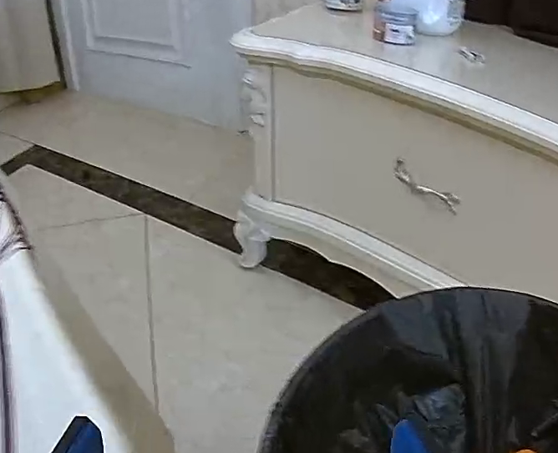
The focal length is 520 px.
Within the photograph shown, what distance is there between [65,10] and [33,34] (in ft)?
0.52

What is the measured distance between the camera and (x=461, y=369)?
303 mm

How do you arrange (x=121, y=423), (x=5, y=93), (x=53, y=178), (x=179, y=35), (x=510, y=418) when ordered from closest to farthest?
(x=121, y=423), (x=510, y=418), (x=53, y=178), (x=179, y=35), (x=5, y=93)

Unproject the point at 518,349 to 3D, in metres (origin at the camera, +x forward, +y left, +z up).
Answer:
(0.308, -0.159, -0.076)

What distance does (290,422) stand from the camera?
0.826 feet

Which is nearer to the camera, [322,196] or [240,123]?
[322,196]

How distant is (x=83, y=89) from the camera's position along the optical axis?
6.560 ft

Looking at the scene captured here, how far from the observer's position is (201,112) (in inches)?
68.27

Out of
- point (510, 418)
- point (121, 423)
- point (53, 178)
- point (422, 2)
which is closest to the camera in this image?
point (121, 423)

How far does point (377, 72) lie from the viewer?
28.60 inches

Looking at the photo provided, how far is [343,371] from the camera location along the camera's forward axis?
28.3 centimetres

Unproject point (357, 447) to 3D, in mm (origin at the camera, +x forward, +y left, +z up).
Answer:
(283, -48, -129)

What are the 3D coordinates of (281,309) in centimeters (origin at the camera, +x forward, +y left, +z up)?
(105.8, -0.6, -17.0)

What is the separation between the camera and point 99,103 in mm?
1891

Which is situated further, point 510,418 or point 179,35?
point 179,35

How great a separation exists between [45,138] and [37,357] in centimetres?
172.0

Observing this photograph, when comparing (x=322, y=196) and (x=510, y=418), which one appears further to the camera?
(x=322, y=196)

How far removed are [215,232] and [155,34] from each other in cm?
82.3

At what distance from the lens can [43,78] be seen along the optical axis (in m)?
1.90

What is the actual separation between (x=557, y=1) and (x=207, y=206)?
0.98 metres

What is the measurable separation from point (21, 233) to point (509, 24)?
3.457 feet

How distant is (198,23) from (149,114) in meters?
0.41

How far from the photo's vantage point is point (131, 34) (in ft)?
5.59
